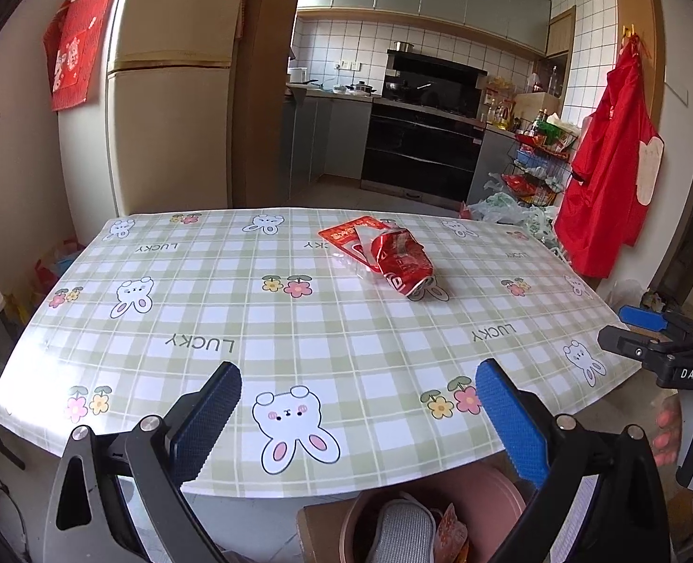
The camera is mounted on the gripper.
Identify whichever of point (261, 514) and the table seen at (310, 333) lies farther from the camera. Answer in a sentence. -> I'd go with point (261, 514).
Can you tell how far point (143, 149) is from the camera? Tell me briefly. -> Looks like 550 millimetres.
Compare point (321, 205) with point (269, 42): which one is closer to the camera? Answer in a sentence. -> It looks like point (269, 42) is nearer.
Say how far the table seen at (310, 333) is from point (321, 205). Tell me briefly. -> 1705 millimetres
